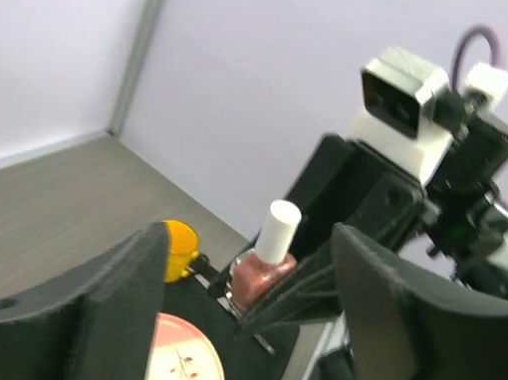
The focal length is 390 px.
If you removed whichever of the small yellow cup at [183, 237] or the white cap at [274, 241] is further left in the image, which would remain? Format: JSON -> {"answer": "the white cap"}
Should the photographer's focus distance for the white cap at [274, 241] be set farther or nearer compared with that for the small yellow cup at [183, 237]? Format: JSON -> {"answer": "nearer"}
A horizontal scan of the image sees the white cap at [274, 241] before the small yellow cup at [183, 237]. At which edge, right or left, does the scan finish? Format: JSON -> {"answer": "left"}
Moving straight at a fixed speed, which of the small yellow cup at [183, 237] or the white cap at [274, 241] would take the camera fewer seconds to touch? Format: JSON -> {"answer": "the white cap"}
